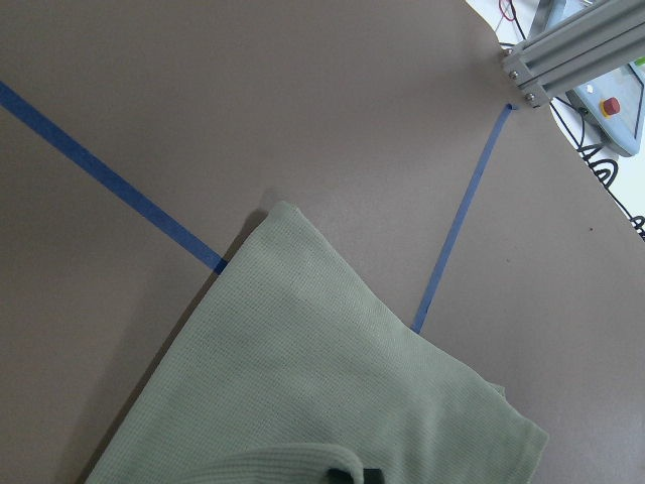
the spot at pixel (128, 321) z-depth (inches): 10.0
distant one of the spot at pixel (179, 429), the spot at pixel (278, 214): spot at pixel (278, 214)
direct distance the spot at pixel (179, 429)–the spot at pixel (278, 214) (inches): 5.6
